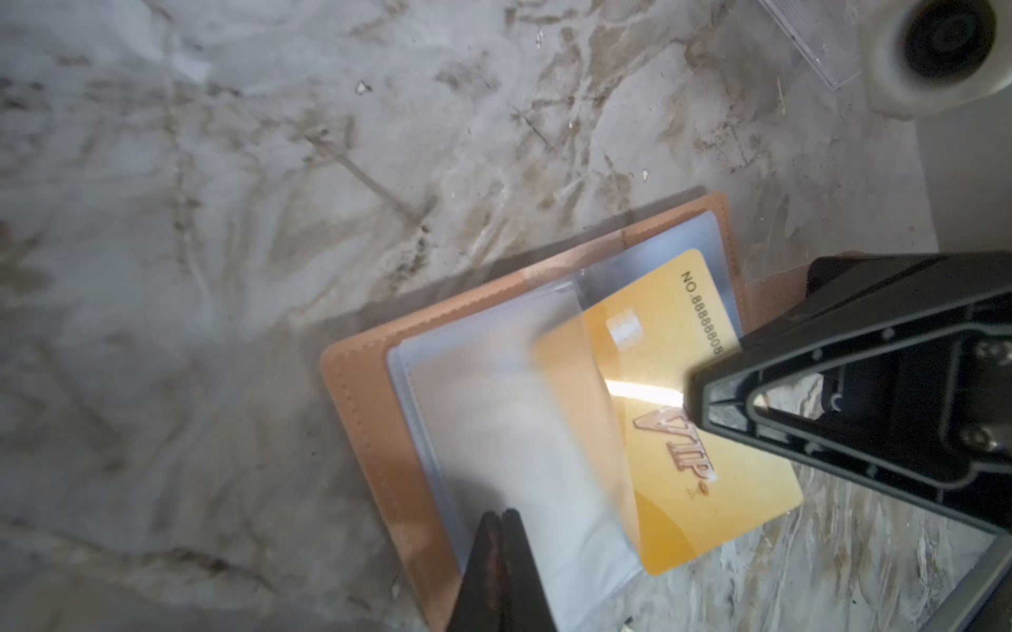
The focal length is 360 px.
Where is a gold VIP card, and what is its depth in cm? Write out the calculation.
Position in the image: (711, 488)
Edges: (612, 295), (736, 536)
Apparent size = sqrt((736 - 612)^2 + (536 - 295)^2) = 271 px
Real size: about 8.1 cm
Depth = focal length * real size / apparent size = 360 * 8.1 / 271 = 10.8 cm
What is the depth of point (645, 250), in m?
0.133
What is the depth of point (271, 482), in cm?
8.3
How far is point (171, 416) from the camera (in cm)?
7.6
